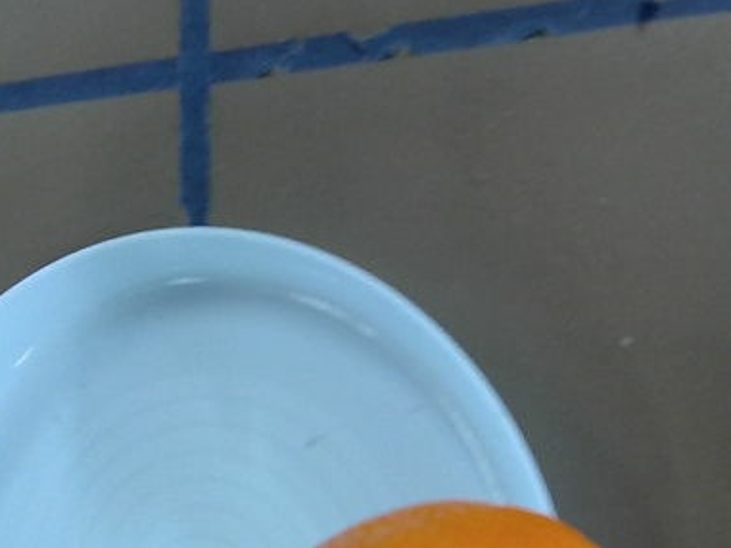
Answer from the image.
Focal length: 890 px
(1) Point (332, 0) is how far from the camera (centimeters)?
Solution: 25.2
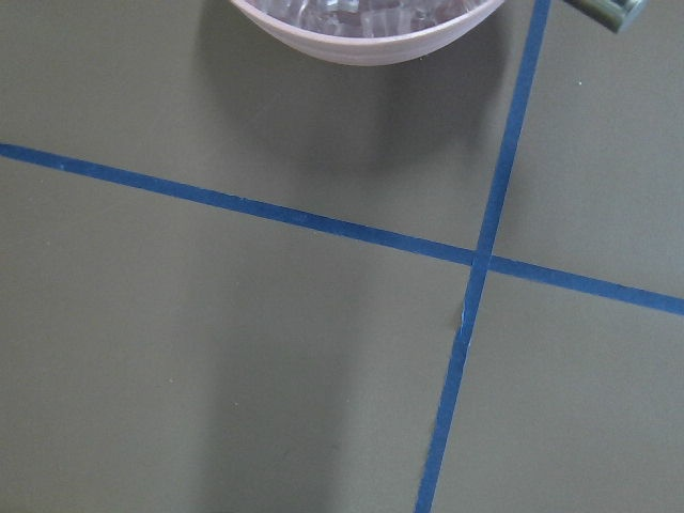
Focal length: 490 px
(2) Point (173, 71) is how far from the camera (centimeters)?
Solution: 33.6
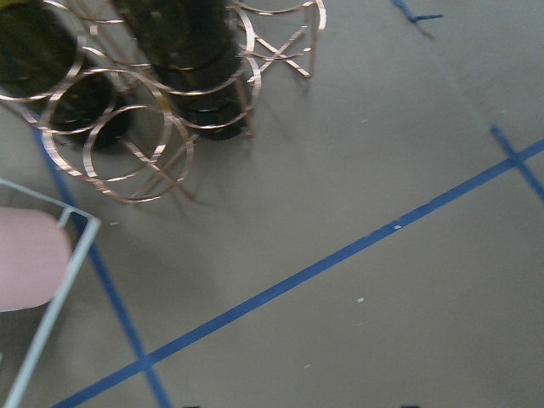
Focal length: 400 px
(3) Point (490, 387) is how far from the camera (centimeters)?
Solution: 35.3
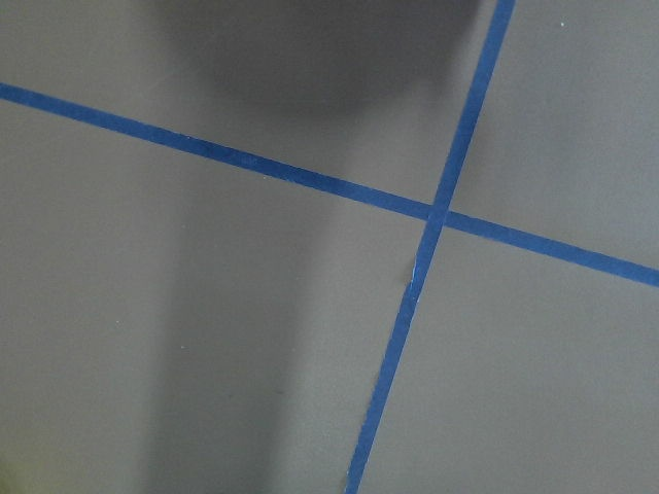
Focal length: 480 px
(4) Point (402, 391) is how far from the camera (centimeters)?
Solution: 30.8
